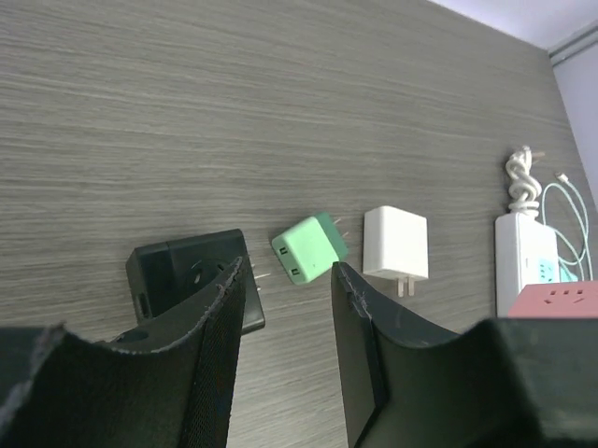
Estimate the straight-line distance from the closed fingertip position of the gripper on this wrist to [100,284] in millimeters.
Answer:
138

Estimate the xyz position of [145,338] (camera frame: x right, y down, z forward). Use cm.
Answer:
(-3.1, 2.3, 7.3)

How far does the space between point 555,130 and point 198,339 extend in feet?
2.276

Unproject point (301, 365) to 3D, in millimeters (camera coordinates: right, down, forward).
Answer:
(1, 103, 271)

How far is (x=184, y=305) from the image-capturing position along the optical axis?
3.84 inches

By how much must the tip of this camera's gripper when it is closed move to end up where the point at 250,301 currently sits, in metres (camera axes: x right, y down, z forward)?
(-0.024, 0.024, 0.053)

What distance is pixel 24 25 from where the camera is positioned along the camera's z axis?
23.5 centimetres

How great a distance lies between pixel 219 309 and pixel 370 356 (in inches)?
1.57

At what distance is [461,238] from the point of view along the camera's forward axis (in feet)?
1.311

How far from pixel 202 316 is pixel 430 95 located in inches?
17.01

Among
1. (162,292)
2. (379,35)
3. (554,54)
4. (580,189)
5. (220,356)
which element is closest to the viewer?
(220,356)

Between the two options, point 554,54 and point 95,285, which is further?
point 554,54

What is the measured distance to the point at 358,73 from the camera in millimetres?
383

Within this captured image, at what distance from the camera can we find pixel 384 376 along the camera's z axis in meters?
0.070

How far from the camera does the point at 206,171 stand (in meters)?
0.273

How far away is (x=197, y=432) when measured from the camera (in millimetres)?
73

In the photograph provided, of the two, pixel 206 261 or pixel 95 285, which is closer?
pixel 206 261

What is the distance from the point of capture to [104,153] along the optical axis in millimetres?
240

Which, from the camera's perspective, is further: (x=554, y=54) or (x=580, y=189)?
(x=554, y=54)

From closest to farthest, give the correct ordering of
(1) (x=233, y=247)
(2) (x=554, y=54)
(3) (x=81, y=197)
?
(1) (x=233, y=247) → (3) (x=81, y=197) → (2) (x=554, y=54)

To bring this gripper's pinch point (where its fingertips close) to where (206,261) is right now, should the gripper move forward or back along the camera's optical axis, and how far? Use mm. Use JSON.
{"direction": "forward", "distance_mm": 46}

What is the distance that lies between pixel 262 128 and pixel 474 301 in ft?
0.918

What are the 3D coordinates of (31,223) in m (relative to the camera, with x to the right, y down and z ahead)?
(-0.156, -0.001, 0.210)

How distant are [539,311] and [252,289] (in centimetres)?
15.3

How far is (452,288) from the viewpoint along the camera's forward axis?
0.372 metres

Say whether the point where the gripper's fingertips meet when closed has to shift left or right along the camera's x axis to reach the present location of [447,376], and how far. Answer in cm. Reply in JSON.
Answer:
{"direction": "right", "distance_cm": 2.2}

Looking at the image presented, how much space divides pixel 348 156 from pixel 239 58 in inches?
5.08
